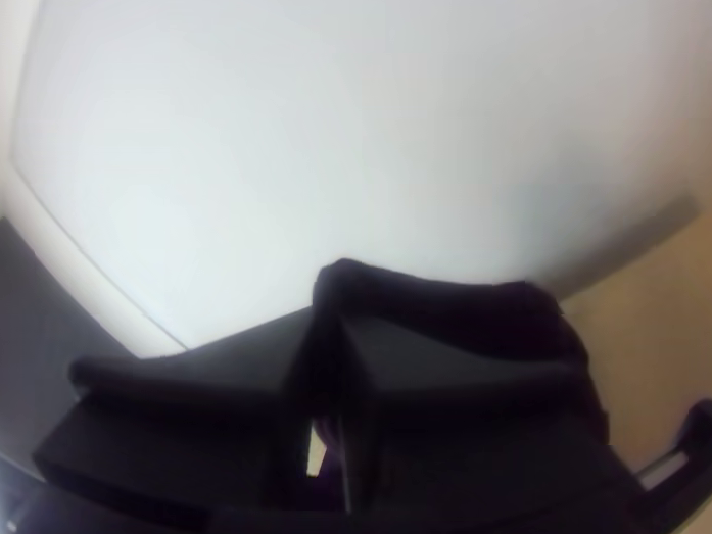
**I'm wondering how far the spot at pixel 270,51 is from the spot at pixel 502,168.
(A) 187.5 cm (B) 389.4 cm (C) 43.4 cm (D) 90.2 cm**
C

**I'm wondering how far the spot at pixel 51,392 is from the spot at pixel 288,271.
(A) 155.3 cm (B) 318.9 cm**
A

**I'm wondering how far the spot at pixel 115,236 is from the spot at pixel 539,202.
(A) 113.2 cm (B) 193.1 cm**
A

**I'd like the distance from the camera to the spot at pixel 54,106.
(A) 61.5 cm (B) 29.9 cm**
A

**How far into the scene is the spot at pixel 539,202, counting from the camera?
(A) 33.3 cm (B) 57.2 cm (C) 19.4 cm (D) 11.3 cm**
B

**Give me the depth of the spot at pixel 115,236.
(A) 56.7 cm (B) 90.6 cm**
B

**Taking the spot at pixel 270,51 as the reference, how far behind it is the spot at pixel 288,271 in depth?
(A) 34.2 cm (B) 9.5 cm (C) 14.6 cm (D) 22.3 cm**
A

